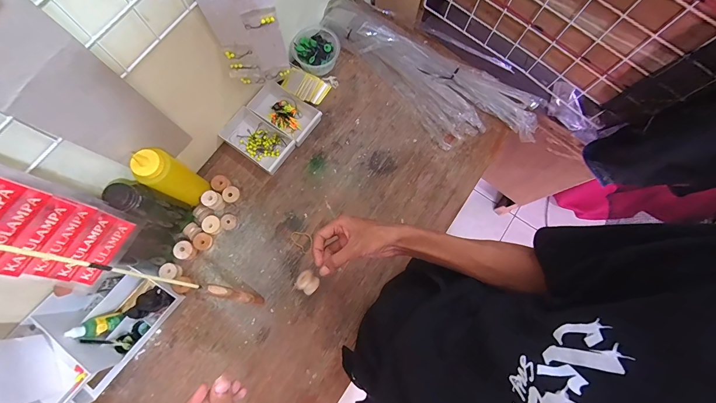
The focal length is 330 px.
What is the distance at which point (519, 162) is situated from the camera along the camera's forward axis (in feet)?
3.38

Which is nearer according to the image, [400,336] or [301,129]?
[400,336]

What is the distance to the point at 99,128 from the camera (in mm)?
430

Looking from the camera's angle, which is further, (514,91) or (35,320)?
(514,91)

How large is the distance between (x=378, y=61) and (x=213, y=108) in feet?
1.22

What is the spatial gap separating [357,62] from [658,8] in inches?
20.89

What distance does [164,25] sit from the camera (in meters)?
0.43

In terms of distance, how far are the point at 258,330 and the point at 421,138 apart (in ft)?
1.69

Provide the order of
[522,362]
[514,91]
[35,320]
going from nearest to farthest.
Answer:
1. [522,362]
2. [35,320]
3. [514,91]

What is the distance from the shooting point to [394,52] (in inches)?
27.99

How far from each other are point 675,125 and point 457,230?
1.00 m

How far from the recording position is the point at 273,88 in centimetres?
71.2

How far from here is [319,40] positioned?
708mm

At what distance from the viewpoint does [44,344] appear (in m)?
0.51

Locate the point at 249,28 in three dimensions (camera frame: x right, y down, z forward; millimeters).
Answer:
(-163, -261, 491)

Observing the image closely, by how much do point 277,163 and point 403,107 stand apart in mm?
302

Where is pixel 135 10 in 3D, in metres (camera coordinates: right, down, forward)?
(-0.263, -0.226, 0.387)

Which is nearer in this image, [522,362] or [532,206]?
[522,362]

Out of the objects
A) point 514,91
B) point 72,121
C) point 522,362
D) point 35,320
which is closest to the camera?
point 522,362

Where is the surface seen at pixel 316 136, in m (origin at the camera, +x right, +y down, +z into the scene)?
(-0.091, -0.142, 0.713)

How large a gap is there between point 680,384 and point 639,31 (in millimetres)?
616

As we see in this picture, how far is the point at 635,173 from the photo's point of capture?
63.8 cm

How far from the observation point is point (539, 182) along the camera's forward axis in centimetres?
104.5
